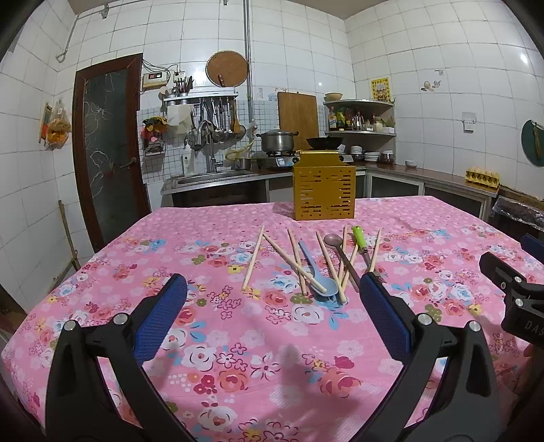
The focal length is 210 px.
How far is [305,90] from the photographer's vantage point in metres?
1.823

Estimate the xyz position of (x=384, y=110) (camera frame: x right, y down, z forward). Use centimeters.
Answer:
(119.0, -112.7, 179.1)

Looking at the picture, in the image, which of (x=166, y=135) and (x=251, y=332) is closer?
(x=251, y=332)

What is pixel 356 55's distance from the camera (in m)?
1.845

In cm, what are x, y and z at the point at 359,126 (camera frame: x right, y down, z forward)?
(86.3, -88.1, 179.8)

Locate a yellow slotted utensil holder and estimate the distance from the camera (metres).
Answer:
(323, 190), 0.493 metres

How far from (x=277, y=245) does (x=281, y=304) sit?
150 mm

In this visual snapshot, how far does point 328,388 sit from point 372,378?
41mm

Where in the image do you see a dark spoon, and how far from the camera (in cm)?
[336,246], 36.0 cm

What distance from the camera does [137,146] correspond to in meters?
1.347

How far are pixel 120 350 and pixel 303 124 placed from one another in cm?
209.0

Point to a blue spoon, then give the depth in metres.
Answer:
[319,277], 0.279 metres

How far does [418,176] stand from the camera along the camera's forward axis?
1.183 m

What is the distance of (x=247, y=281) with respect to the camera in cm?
28.1

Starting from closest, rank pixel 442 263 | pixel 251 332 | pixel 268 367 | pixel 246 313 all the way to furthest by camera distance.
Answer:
pixel 268 367
pixel 251 332
pixel 246 313
pixel 442 263

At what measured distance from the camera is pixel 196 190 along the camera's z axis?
1172 mm

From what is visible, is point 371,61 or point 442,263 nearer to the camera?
point 442,263

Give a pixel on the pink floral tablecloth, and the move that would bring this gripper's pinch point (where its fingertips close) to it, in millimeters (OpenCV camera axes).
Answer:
(237,340), offset (-35, 93, 58)

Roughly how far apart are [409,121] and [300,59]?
126.2 cm

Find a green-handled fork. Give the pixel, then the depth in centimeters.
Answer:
(359, 237), 37.0 centimeters

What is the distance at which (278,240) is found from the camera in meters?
0.414

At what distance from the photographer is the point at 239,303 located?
0.238 m
